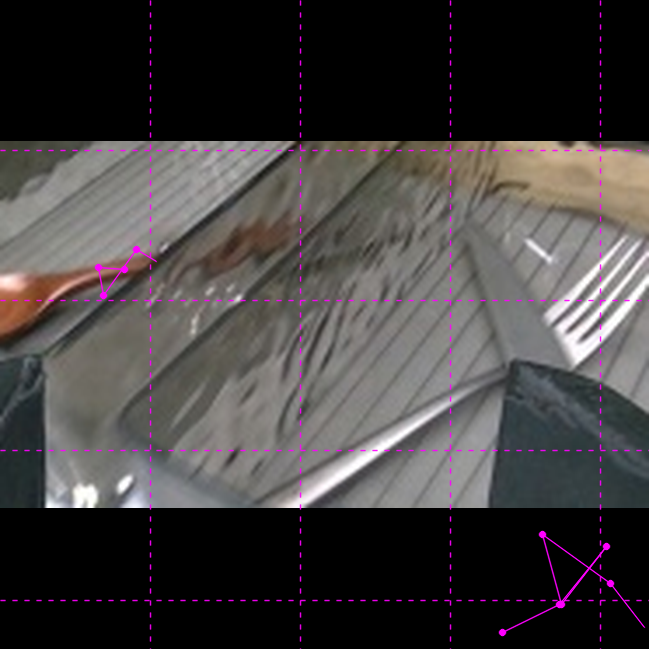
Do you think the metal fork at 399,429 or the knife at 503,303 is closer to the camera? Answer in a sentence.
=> Comparing the metal fork at 399,429 with the knife at 503,303, the nearer to the camera is the metal fork.
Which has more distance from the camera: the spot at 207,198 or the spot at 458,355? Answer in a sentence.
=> Between the spot at 458,355 and the spot at 207,198, the object deeper in the scene is the spot at 207,198.
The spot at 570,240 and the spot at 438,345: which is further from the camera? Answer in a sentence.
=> As for the spot at 570,240 and the spot at 438,345, the farther away is the spot at 570,240.
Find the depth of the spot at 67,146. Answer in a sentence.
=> In camera coordinates, the spot at 67,146 has a depth of 366mm.
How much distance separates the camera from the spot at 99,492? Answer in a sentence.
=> The z-distance from the camera to the spot at 99,492 is 233mm.
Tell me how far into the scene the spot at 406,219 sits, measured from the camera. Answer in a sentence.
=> In this image, the depth of the spot at 406,219 is roughly 291mm.
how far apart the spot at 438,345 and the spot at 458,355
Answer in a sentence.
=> The distance separating the spot at 438,345 and the spot at 458,355 is roughly 9mm.
